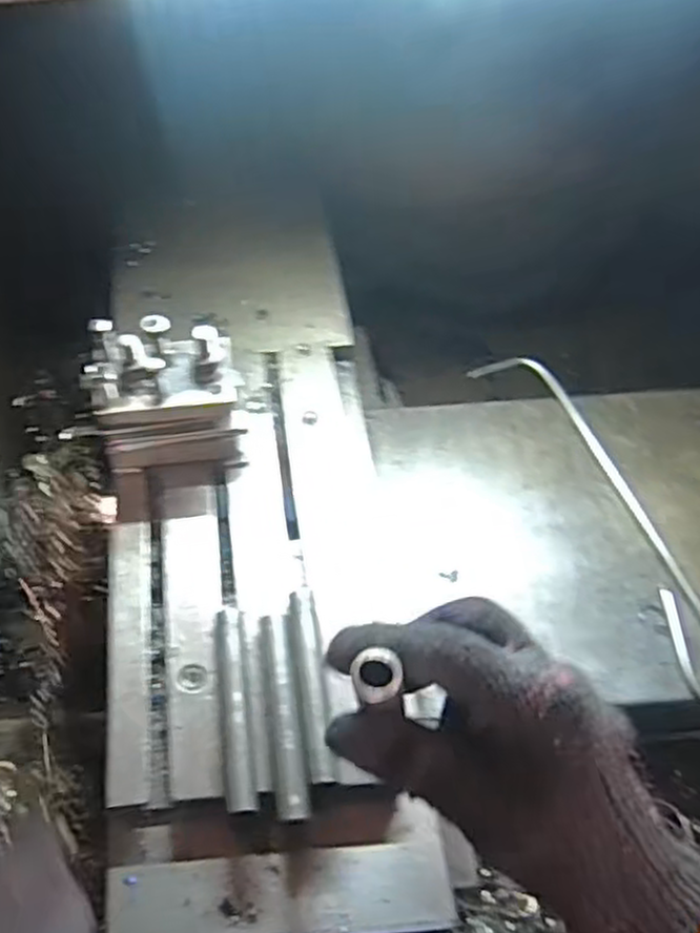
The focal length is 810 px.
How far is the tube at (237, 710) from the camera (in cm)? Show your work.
Opposite edges: (231, 607), (243, 813)
Physical size ≈ 12.8 cm
Size in the image = √((243 − 231)² + (813 − 607)²) = 206 px
Depth = focal length × physical size / size in the image = 810 × 12.8 / 206 = 50.3 cm
